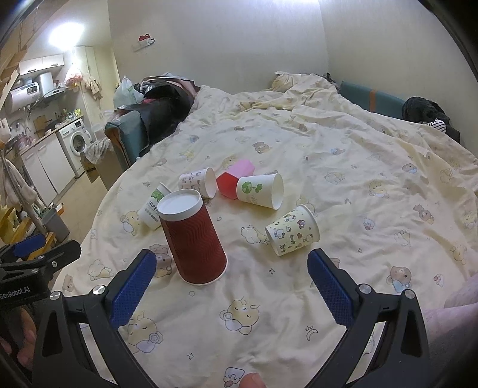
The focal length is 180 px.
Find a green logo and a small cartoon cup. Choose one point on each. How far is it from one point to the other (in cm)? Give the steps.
Green logo: pixel (260, 190), depth ~ 34.1 cm
Small cartoon cup: pixel (292, 231), depth ~ 25.9 cm
Offset across the image ~ 7.3 cm
Depth offset = 34.1 - 25.9 = 8.2 cm
Distance = sqrt(offset across the image**2 + depth offset**2) = sqrt(7.3**2 + 8.2**2) = 11.0 cm
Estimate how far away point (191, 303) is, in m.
0.226
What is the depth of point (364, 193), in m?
0.346
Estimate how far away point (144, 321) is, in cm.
19.0
